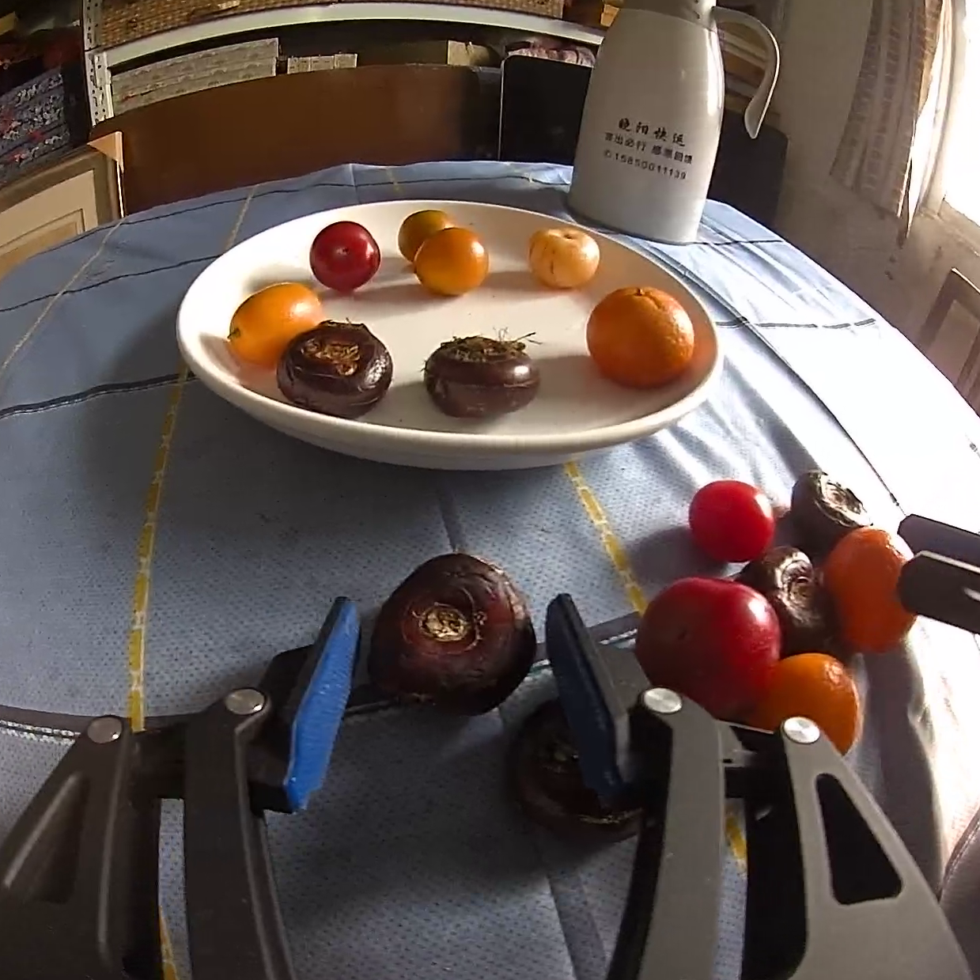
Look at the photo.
If the smaller orange fruit at column 640, row 334 and the dark chestnut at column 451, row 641 got mixed up and traded places, where would the smaller orange fruit at column 640, row 334 sit relative to the dark chestnut afterward, right or left?
1: right
2: left
2
If the dark chestnut were moved to exactly where the smaller orange fruit at column 640, row 334 is, would it look smaller in the photo?
1: no
2: yes
2
Moving a pointer rightward across the image, is the smaller orange fruit at column 640, row 334 reached after the dark chestnut?
1: yes
2: no
1
With y pointing up, when moving the mouse from the smaller orange fruit at column 640, row 334 to the dark chestnut, is the vertical offset negative or positive?
1: negative
2: positive
1
Suppose a haze effect is added that grows stronger toward the bottom of the picture; which of the white jug or the dark chestnut looks hazier?
1: the dark chestnut
2: the white jug
1
In normalised coordinates running from -1 at the left edge to +1 at the right edge, is the white jug's horizontal coordinate positive or negative?
1: negative
2: positive
2
